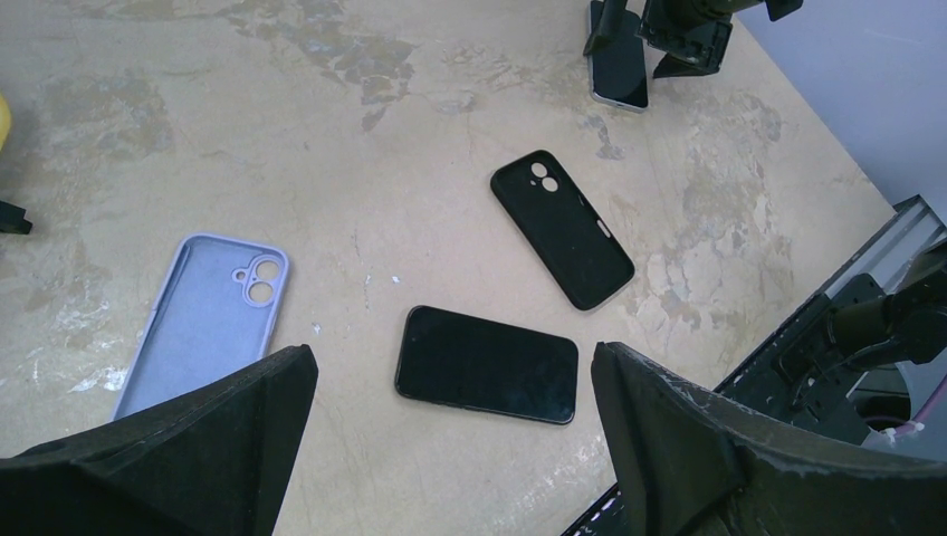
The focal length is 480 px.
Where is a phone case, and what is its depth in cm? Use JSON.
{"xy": [561, 223], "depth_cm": 44.4}
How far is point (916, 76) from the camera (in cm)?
57.4
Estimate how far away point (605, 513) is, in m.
0.37
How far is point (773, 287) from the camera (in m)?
0.51
